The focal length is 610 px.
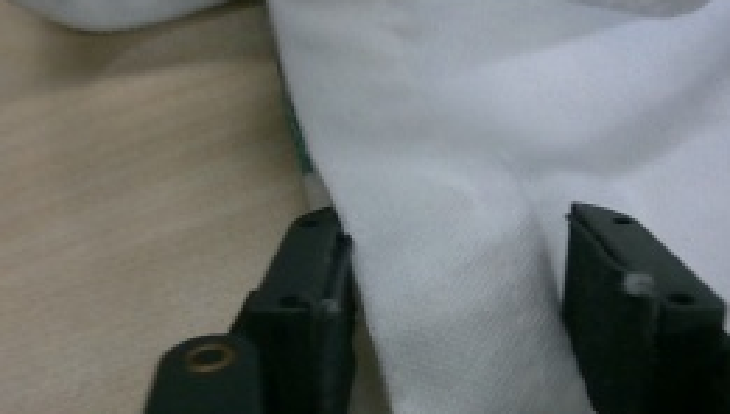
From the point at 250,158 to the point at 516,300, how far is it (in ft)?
0.23

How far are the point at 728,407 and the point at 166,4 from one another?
0.13m

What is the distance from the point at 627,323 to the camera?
7.4 cm

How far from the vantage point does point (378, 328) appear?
0.09 m

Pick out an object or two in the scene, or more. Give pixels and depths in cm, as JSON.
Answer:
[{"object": "tote bag", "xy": [605, 155], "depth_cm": 13.3}]

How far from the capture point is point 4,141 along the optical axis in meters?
0.14

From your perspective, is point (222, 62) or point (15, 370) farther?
point (222, 62)

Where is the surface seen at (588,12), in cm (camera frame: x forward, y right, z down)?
(15.0, 5.7, -4.9)

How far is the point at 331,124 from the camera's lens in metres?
0.11

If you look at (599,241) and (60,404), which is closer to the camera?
(599,241)

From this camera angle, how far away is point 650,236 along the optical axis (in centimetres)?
8.3

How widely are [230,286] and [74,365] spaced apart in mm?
32

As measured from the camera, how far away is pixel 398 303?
0.09 m

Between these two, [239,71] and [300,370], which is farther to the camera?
[239,71]

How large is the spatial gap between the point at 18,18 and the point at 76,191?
4.7 centimetres

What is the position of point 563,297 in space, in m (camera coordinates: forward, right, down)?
(0.096, 0.032, 0.015)

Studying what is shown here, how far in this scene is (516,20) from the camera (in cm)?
14.0

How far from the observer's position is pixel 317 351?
7.3 centimetres
